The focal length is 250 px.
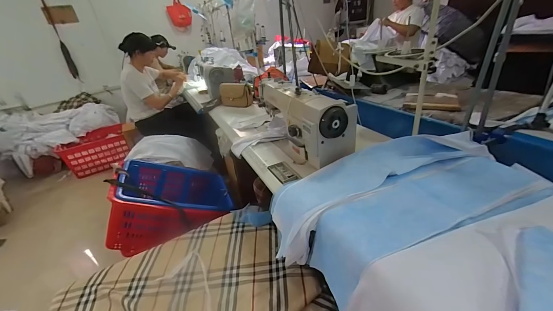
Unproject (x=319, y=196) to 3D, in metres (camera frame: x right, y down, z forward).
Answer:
(0.117, 0.111, 0.664)

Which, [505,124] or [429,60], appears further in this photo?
[505,124]

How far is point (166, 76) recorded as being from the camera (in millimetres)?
2355

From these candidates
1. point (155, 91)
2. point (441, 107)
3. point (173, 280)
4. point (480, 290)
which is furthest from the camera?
point (155, 91)

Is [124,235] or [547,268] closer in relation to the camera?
[547,268]

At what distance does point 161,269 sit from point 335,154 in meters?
0.757

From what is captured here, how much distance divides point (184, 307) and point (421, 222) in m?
0.730

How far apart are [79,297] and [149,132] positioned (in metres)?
1.501

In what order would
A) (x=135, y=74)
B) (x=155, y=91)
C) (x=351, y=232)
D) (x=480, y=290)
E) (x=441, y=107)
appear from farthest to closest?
(x=155, y=91)
(x=135, y=74)
(x=441, y=107)
(x=351, y=232)
(x=480, y=290)

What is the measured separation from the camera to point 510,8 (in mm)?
691

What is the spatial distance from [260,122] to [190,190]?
2.200 ft

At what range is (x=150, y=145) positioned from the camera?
166.2 centimetres

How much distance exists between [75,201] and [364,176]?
231.4 centimetres

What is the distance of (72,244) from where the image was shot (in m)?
1.685

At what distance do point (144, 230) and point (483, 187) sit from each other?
1298 millimetres

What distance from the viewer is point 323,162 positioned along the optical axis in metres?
0.799

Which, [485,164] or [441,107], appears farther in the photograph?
[441,107]

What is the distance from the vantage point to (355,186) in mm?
661

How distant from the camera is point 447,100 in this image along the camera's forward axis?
113.8 cm

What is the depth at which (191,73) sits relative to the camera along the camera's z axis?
2435 millimetres

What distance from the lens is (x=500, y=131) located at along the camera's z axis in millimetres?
896

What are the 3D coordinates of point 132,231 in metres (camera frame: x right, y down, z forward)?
(-0.666, 0.351, 1.142)

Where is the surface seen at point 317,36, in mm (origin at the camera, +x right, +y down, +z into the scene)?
(255, -748, 1552)
